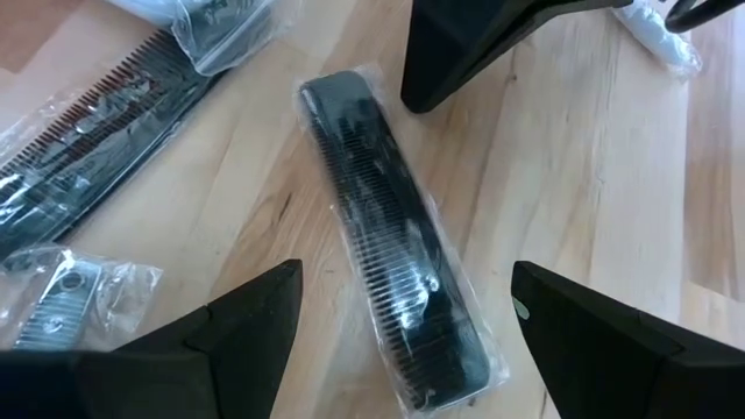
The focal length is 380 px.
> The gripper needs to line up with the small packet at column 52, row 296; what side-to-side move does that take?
left by 10.3 cm
